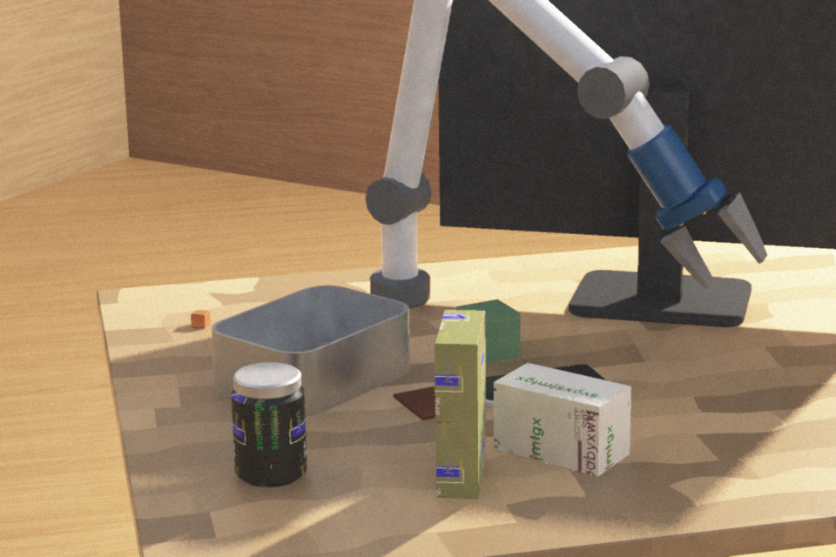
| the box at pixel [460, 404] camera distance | 5.9ft |
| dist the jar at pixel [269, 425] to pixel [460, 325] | 0.7ft |
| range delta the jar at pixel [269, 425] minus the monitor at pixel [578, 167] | -1.7ft |
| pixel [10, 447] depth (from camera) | 12.1ft |
